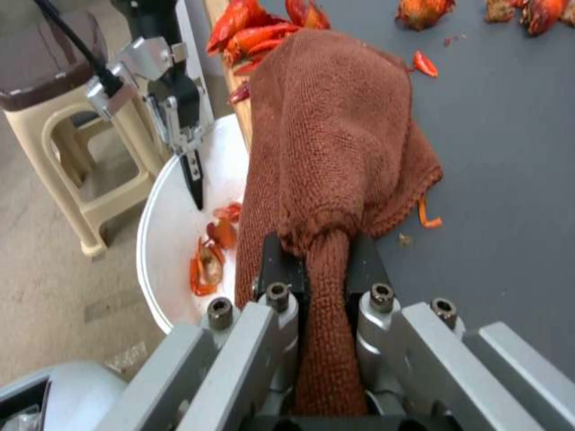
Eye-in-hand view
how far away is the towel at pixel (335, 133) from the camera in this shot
It's 12.2 centimeters away.
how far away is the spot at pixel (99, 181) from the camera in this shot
It's 120.2 centimeters away.
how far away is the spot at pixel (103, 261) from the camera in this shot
It's 101.2 centimeters away.
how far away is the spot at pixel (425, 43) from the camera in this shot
It's 25.7 centimeters away.
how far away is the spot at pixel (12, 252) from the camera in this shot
It's 107.3 centimeters away.
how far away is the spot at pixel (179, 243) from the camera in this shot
It's 35.3 centimeters away.
